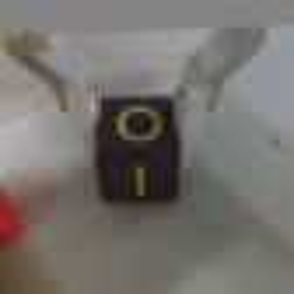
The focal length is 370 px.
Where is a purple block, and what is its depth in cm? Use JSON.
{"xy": [138, 155], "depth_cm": 15.6}
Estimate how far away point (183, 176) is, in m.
0.185
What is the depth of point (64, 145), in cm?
19.5
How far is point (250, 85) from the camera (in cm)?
23.7
